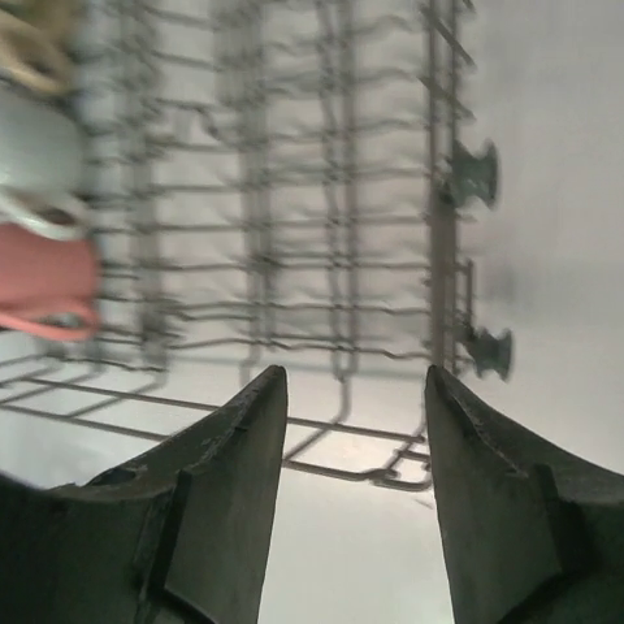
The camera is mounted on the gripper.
Prompt: With pixel rows counted downward from the top edge, which has the larger row number, the tan mug at pixel (1, 33) or the pink tumbler at pixel (14, 280)?
Response: the pink tumbler

Prompt: Moving your eyes upward from the bottom of the picture, which do you hit first: the white mug at pixel (14, 156) or the pink tumbler at pixel (14, 280)?
Response: the pink tumbler

